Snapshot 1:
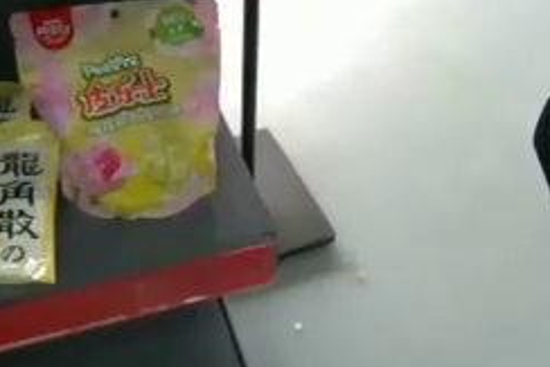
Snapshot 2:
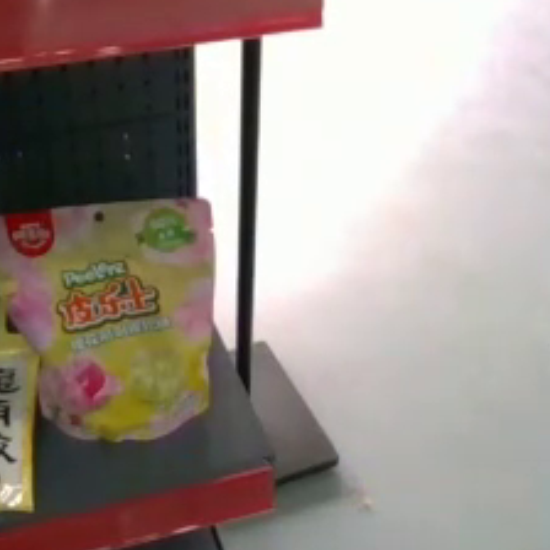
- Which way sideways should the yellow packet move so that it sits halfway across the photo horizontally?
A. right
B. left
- A
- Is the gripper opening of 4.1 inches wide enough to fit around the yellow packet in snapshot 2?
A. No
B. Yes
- A
